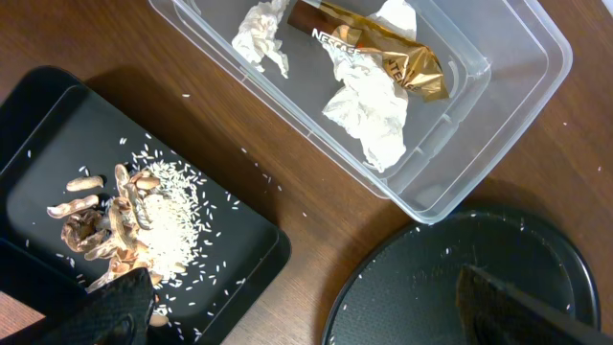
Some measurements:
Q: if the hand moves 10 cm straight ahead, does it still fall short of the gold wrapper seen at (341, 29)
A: Yes
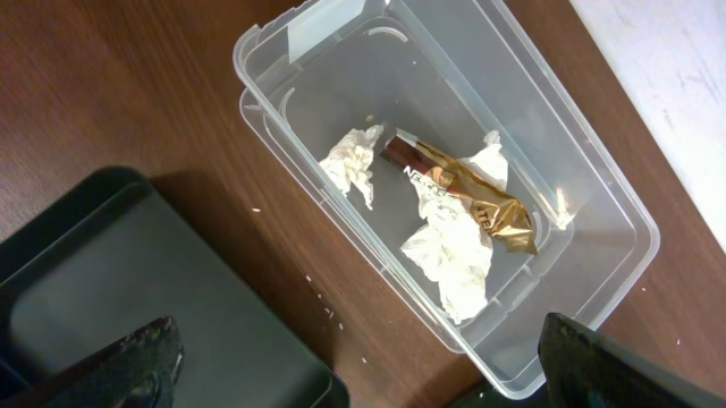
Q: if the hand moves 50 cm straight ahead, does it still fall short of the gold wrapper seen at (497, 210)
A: No
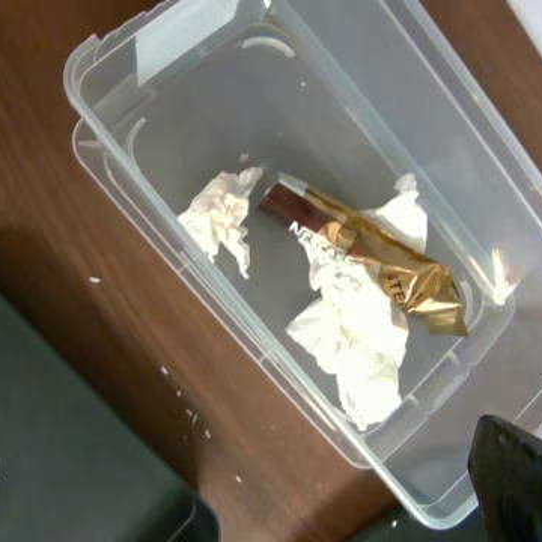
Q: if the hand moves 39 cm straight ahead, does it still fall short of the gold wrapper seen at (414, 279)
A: No
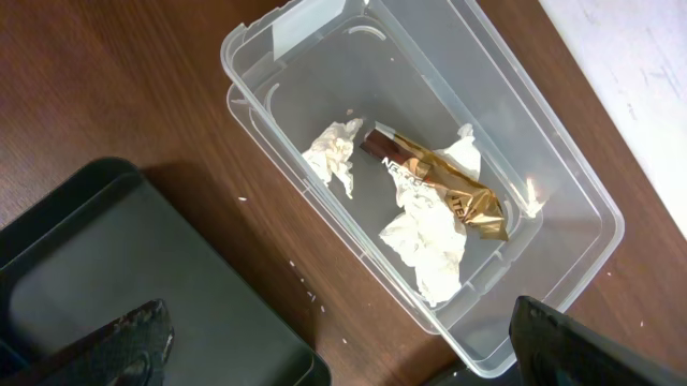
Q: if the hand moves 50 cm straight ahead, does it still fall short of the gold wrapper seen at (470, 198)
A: No
